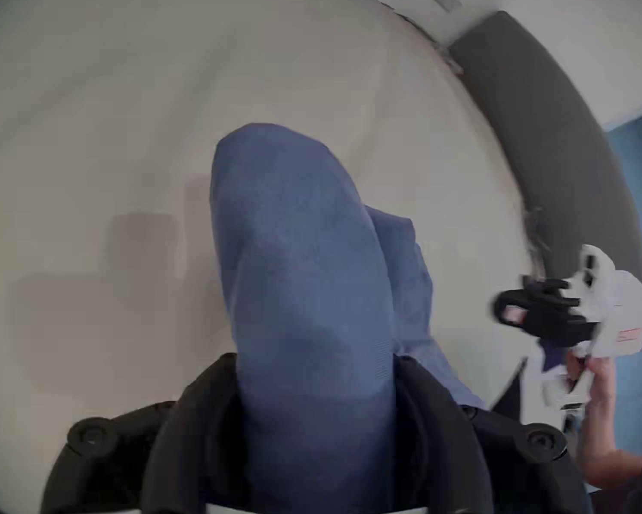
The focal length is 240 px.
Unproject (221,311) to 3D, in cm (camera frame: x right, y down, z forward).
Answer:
(-6.4, 3.6, 14.9)

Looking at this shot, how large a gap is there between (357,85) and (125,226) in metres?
0.34

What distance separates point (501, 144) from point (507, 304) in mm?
1014

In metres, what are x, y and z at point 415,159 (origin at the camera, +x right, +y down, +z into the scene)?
(0.138, -0.141, 0.321)

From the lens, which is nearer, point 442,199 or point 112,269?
point 112,269

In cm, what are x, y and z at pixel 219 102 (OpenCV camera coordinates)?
(-8.9, -13.5, 17.5)

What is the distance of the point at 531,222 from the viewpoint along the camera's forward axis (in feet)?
2.12

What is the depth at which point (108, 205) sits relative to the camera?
0.12 metres

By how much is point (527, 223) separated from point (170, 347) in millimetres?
988

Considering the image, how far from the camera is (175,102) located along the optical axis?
0.499ft

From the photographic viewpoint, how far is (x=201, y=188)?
6.13 inches

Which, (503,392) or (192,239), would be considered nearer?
(192,239)

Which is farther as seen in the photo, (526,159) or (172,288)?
(526,159)

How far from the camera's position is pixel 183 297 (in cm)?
13.7

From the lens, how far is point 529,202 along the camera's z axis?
74.1cm

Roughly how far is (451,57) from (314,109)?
138.0 centimetres

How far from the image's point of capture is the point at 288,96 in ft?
0.72

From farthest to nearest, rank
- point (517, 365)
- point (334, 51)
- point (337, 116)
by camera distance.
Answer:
point (517, 365) > point (334, 51) > point (337, 116)

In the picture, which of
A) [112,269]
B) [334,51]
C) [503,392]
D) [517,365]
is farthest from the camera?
[517,365]

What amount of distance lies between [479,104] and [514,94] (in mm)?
196

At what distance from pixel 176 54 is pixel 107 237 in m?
0.19

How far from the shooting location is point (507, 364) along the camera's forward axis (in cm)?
37.4

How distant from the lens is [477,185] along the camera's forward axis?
45.6 centimetres
